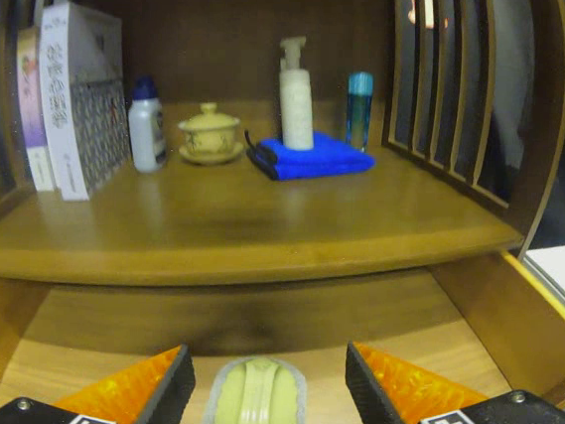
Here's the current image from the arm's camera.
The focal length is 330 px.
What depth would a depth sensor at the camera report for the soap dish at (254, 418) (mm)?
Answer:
About 163 millimeters.
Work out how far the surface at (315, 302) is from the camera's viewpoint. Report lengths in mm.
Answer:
About 326 millimeters.
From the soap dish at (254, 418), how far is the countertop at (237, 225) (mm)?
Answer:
About 167 millimeters.
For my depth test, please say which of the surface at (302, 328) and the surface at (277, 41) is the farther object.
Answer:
The surface at (277, 41).
